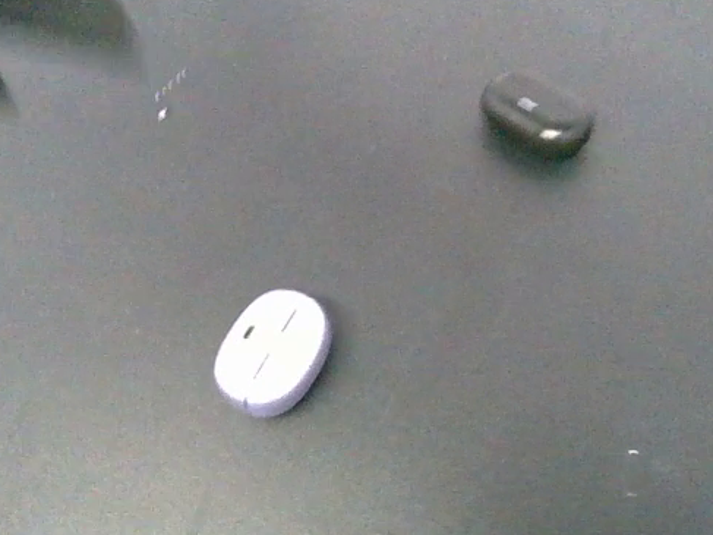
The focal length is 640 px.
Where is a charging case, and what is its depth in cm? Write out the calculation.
Position in the image: (275, 345)
Endpoints: (237, 407), (310, 297)
Size in the image = sqrt((310 - 237)^2 + (407 - 297)^2) = 132 px
Actual size ≈ 6.2 cm
Depth = focal length * actual size / size in the image = 640 * 6.2 / 132 = 30.1 cm
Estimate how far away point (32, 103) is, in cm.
46.1
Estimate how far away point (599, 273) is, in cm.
30.7
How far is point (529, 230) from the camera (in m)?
0.33
